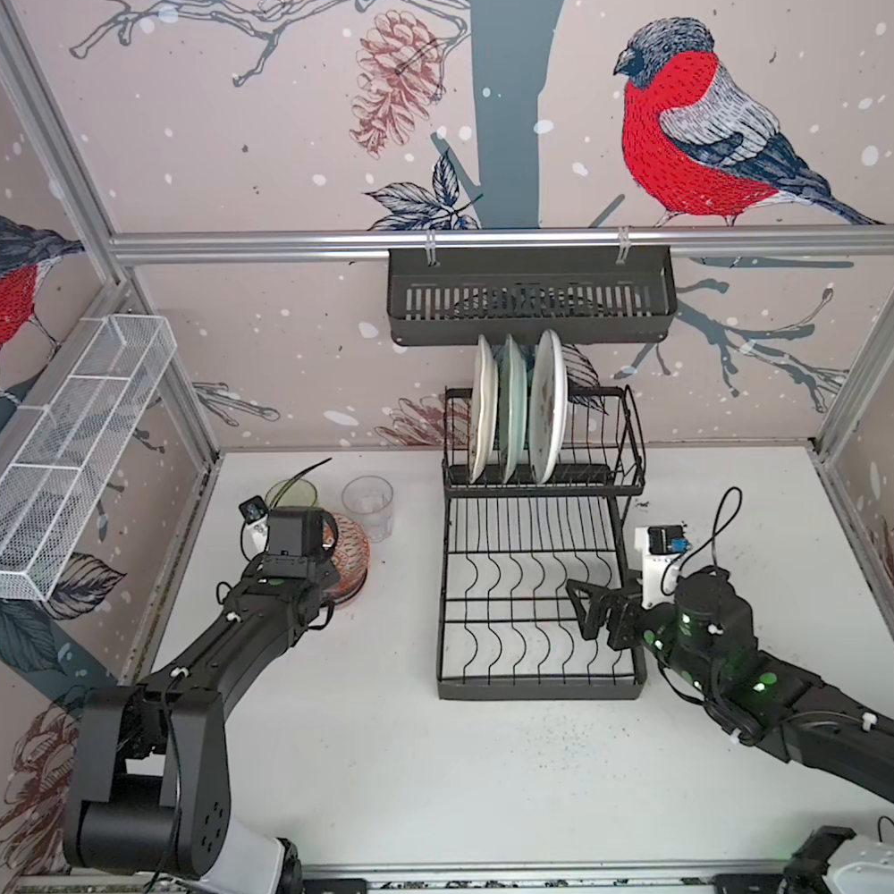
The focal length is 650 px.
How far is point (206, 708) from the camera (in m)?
0.458
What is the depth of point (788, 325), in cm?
108.7
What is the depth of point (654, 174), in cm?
91.1
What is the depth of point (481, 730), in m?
0.891
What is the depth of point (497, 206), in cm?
94.3
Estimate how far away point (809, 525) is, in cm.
112.1
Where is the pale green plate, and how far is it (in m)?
(512, 386), 0.780 m
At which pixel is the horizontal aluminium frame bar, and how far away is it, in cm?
(123, 244), 94.4 cm
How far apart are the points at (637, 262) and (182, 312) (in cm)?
72.3
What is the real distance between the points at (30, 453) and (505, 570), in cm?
64.9
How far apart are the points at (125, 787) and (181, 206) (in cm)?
79.6
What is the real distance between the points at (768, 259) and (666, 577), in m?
0.600
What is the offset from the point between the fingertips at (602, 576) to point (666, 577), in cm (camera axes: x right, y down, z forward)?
4.4, -1.4, -13.2
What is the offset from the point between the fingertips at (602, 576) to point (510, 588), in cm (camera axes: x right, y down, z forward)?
-10.7, 4.1, 19.1
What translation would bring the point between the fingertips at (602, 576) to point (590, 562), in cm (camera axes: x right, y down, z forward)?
2.2, 0.4, 22.2
